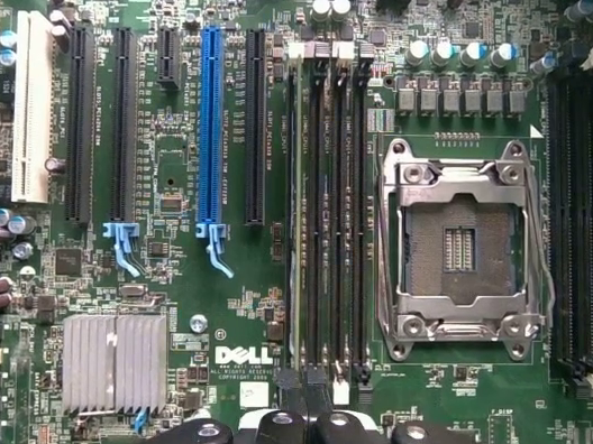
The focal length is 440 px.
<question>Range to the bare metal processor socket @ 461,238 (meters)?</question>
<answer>~0.210 meters</answer>
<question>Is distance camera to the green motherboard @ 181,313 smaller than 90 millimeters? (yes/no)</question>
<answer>no</answer>
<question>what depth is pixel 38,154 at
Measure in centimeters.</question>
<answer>~19.6 centimeters</answer>
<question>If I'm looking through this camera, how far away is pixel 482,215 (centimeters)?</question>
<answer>~21.0 centimeters</answer>
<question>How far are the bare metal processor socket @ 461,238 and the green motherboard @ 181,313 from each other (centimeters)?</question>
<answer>~13.6 centimeters</answer>
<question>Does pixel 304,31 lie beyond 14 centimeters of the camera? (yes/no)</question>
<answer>yes</answer>
